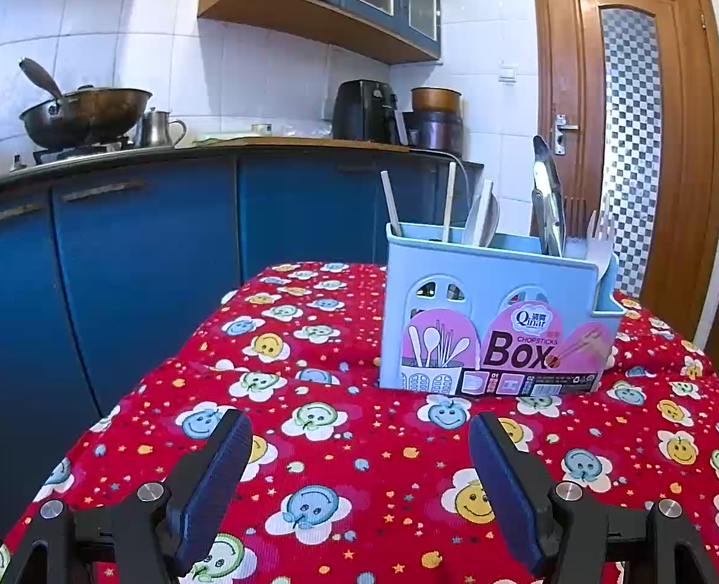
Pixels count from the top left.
The red cloth at (373,484) lies at roughly 18 centimetres from the camera.
The photo places pixel (556,400) at a depth of 24 centimetres.
The estimated depth of pixel (108,94) from the camera is 56 centimetres.
The scene depth at pixel (431,131) is 147 centimetres.
Of pixel (436,82) and pixel (206,140), the one farther from the camera is pixel (436,82).
From where the picture was taken, pixel (310,71) is about 137 centimetres away.
The range from the camera to pixel (260,34) is 114 centimetres.
Taking depth into account, pixel (436,82) and the red cloth at (373,484) are 188 centimetres apart.
